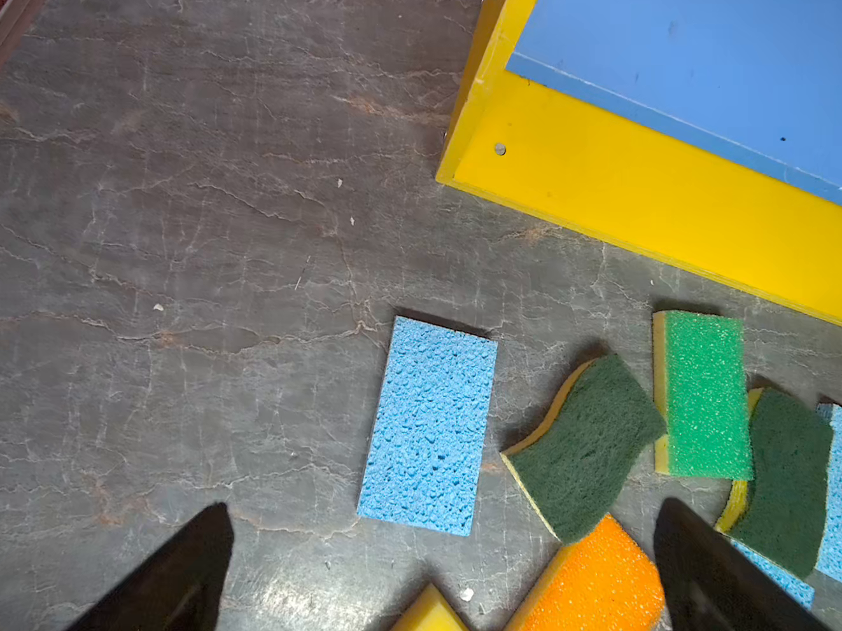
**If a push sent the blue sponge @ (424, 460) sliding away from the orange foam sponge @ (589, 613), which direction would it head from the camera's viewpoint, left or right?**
left

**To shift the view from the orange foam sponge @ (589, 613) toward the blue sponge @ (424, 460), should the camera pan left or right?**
left

